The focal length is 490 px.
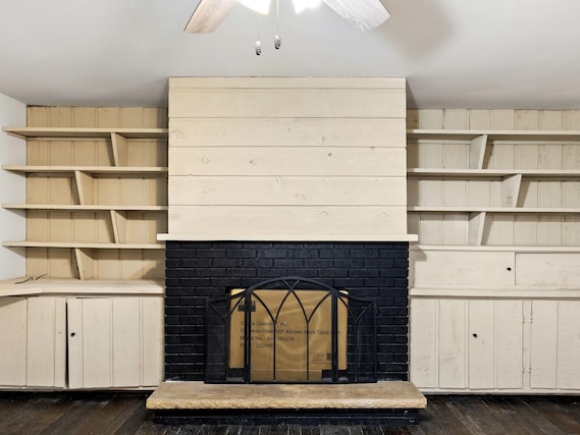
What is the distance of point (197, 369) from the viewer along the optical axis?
10.9 feet

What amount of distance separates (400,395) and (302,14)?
2307mm

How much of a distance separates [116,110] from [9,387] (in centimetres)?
228

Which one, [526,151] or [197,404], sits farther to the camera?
[526,151]

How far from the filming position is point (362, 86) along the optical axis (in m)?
3.34

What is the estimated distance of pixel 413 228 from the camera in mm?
4060

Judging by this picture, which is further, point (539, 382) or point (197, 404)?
point (539, 382)

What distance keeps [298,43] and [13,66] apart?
1867 mm

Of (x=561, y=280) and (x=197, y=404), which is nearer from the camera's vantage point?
(x=197, y=404)

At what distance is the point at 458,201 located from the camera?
4103 millimetres

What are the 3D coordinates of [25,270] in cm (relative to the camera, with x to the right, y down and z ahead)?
(-220, 44, 407)

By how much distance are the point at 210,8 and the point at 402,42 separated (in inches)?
48.5

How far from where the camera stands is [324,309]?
10.8ft

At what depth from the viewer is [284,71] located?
324 cm

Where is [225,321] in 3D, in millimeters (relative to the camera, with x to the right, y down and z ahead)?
(-433, 701, 3304)

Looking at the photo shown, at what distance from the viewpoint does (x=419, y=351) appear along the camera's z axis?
3603 millimetres

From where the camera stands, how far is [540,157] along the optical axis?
4.12 meters

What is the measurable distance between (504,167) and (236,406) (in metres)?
2.88

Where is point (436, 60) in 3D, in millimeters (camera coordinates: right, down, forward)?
(890, -951, 2970)

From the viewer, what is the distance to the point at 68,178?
13.5ft

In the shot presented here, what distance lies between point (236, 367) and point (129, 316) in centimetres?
90
